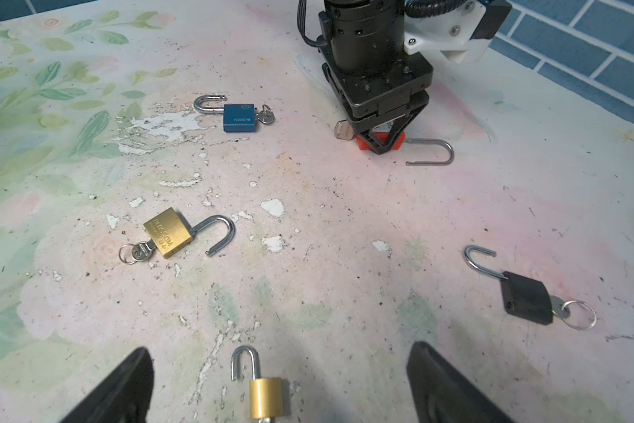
From the camera's view, to catch the brass padlock seen at (168, 231) before it topples sideways into the black padlock seen at (527, 300), put the support on its left or right side?
=> right
If the camera image were flipped horizontally, on which side of the blue padlock seen at (242, 119) would the black padlock seen at (527, 300) appear, right or left?
=> left
From the camera's point of view, which way should the gripper move to get away from the brass padlock seen at (168, 231), left or right?
=> right
